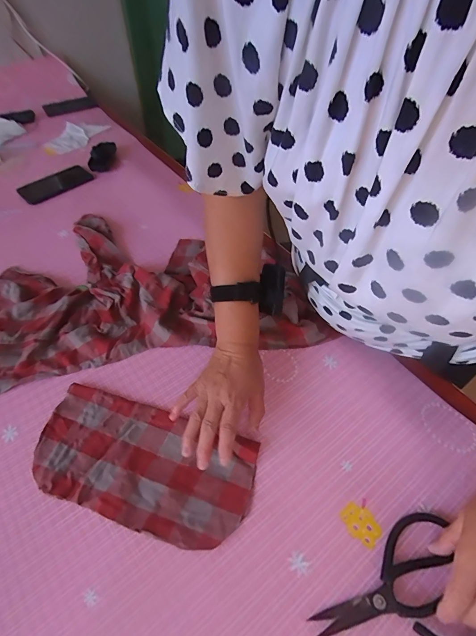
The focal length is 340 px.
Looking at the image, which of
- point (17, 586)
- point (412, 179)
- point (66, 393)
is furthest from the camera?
point (66, 393)

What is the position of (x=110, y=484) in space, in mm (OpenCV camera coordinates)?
(-156, 203, 411)

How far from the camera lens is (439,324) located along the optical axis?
273 millimetres

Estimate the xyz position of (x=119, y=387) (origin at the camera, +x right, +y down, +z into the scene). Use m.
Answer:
(-0.174, 0.101, 0.493)

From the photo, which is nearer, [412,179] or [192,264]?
[412,179]

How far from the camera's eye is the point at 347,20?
0.174m

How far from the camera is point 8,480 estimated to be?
0.416m

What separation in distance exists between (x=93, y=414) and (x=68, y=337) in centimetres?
14.1

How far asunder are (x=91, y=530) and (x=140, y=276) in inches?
14.34

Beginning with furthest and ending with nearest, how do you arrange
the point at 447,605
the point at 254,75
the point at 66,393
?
1. the point at 66,393
2. the point at 447,605
3. the point at 254,75

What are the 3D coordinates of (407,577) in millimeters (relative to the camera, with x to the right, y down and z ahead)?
(184, 282, 367)

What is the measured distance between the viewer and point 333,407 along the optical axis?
48.2 centimetres

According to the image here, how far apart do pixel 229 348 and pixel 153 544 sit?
0.239 meters

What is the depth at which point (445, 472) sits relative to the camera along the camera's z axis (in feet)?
1.407

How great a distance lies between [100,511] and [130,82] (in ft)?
5.247

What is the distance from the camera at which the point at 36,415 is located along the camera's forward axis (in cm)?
46.3

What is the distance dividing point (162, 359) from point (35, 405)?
184 mm

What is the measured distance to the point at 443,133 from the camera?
0.173 metres

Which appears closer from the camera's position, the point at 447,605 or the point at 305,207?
the point at 305,207

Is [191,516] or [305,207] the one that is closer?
[305,207]

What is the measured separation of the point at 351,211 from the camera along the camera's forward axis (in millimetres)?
258

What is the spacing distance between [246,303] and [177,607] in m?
0.338

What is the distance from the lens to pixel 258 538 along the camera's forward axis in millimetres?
386
